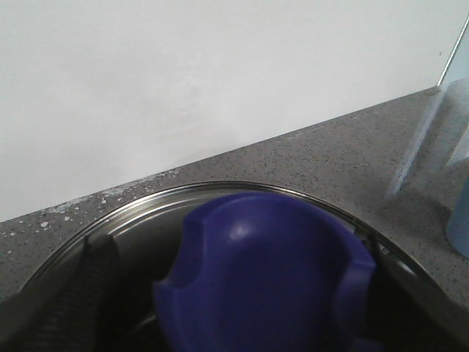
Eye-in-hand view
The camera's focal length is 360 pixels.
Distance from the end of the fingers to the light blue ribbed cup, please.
0.325 m
